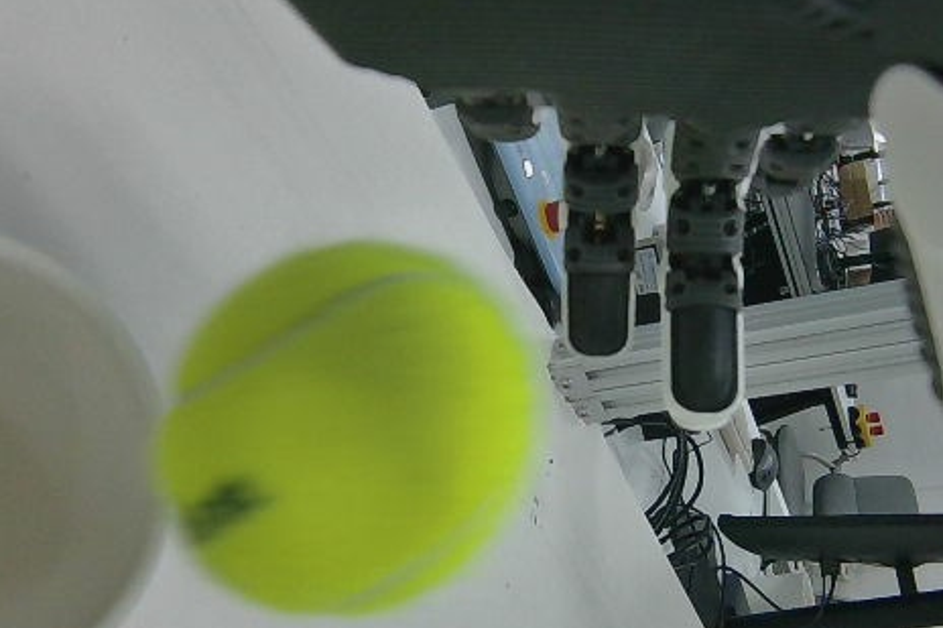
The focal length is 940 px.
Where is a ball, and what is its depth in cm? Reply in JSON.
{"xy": [346, 427], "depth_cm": 17.1}
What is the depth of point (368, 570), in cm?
17.2
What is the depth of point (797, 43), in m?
0.081
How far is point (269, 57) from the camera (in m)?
0.443
